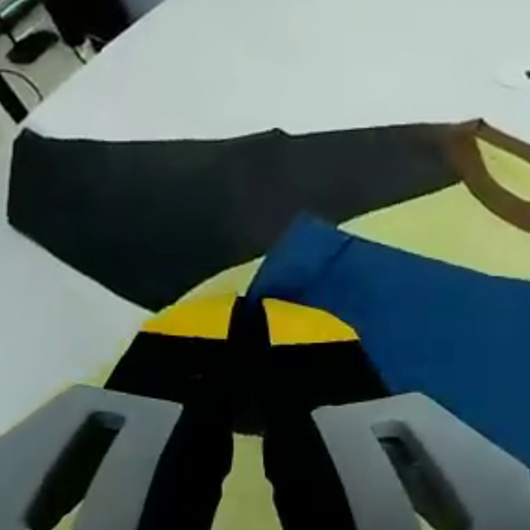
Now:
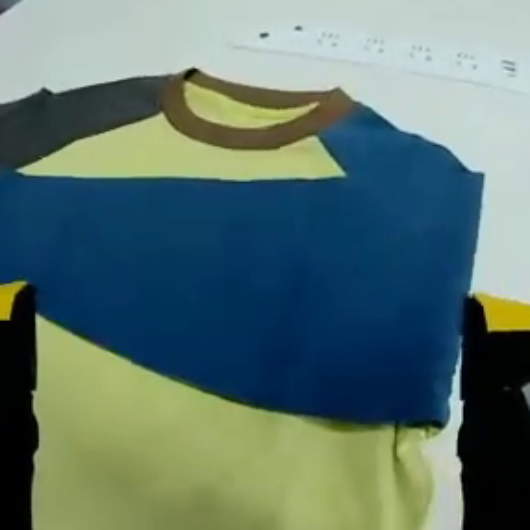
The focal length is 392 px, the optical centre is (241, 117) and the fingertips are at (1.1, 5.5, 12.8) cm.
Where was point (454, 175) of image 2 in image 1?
out of view
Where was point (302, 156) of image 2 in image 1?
out of view
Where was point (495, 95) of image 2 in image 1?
out of view
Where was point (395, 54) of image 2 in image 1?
out of view
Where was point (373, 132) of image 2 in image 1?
out of view
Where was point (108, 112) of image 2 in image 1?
[384, 172]
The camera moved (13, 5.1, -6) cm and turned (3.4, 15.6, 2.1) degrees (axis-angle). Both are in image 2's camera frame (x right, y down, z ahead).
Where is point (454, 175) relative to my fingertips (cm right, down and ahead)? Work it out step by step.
Same point in image 1: out of view, so can't triangulate
Depth ≈ 20.8 cm
Right of the camera ≈ 12.7 cm
Down from the camera ≈ 3.4 cm
From the fingertips = (right, down, depth) - fingertips = (12.7, 3.4, 20.8) - (1.1, 5.5, 12.8) = (11.6, -2.1, 8.0) cm
Between the fingers? no
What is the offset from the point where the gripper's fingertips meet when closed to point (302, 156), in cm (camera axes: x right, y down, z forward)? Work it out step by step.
Same point in image 1: out of view, so can't triangulate
Depth ≈ 23.8 cm
Right of the camera = (x - centre x) · depth / focal length = (302 - 241) · 23.8 / 392 = 3.7 cm
Down from the camera = (y - centre y) · depth / focal length = (156 - 117) · 23.8 / 392 = 2.4 cm
From the fingertips = (right, down, depth) - fingertips = (3.7, 2.4, 23.8) - (1.1, 5.5, 12.8) = (2.6, -3.1, 11.0) cm
Between the fingers? no
